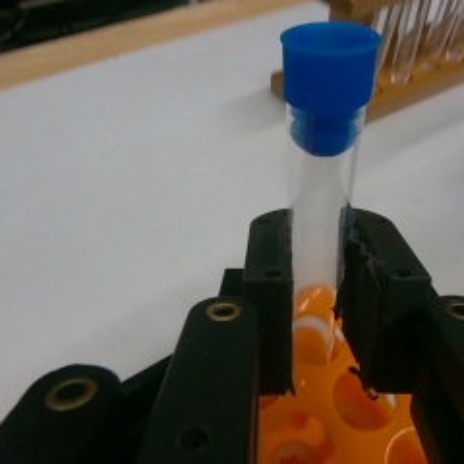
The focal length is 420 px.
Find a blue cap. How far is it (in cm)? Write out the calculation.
Location: (331, 49)
Edges: (285, 88), (372, 88)
Apparent span = 372 - 285 = 87 px
Physical span: about 1.3 cm
Distance from the camera = focal length * physical span / apparent span = 420 * 1.3 / 87 = 6.3 cm
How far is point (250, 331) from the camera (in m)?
0.067
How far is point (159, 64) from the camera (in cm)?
32.5
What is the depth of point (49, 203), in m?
0.227
